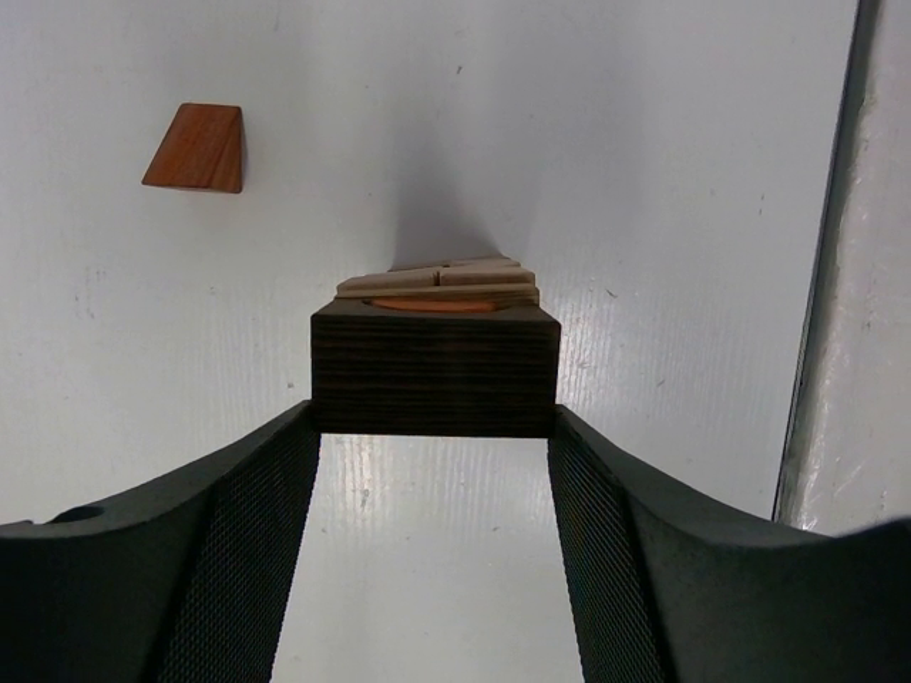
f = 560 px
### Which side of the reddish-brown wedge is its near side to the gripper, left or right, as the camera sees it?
right

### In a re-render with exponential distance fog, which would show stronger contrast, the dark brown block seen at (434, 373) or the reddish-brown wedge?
the dark brown block

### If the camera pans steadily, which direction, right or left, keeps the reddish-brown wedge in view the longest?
left

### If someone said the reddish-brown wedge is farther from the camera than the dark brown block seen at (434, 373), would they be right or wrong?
right

